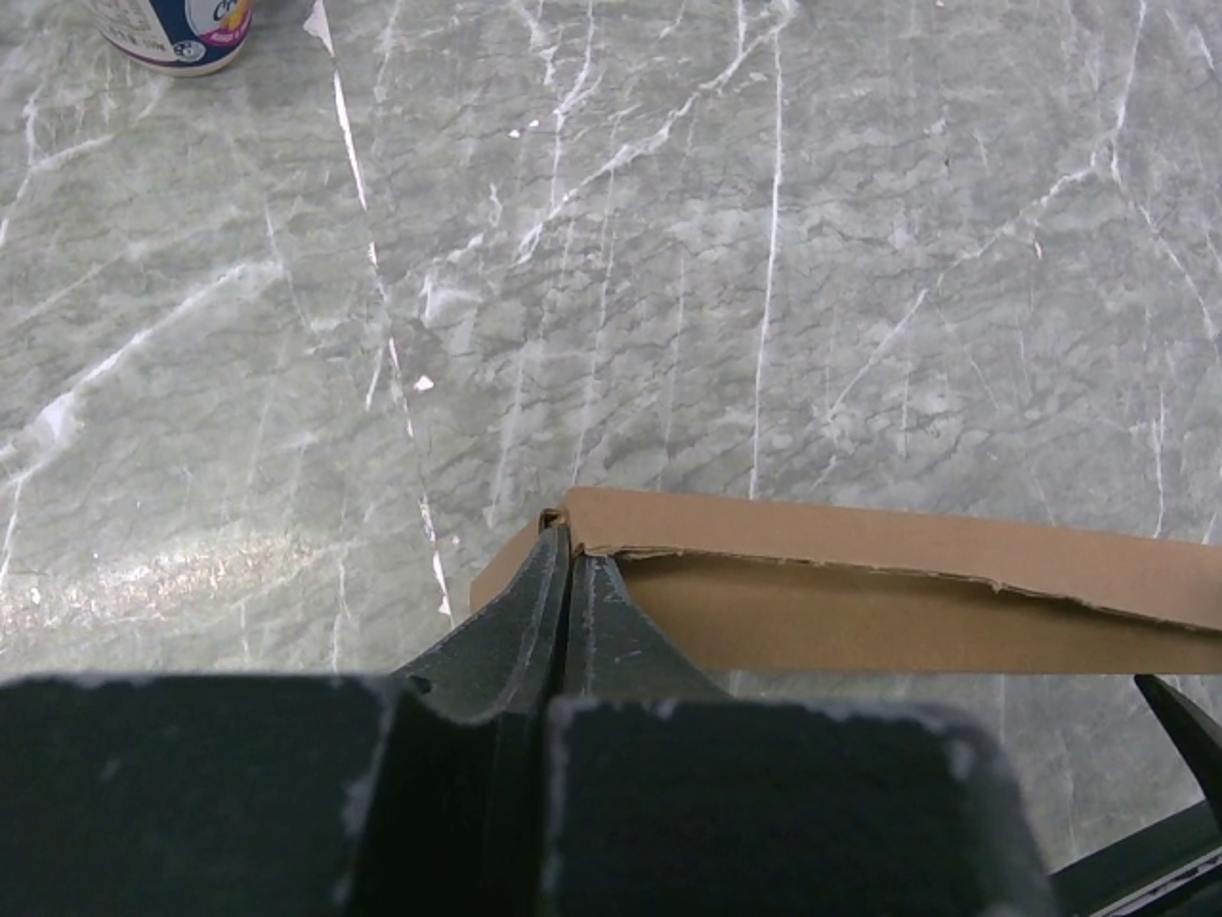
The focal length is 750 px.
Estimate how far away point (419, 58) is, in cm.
31.8
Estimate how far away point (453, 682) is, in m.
0.08
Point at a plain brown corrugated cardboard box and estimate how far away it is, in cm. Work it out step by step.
Pixel: (753, 583)
Edges: (843, 669), (856, 510)
Apparent span = sqrt((856 - 843)^2 + (669 - 510)^2) = 160 px
Physical span ≈ 4.1 cm
Depth = focal length * physical span / apparent span = 750 * 4.1 / 160 = 19.2 cm
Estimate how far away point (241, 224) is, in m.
0.28
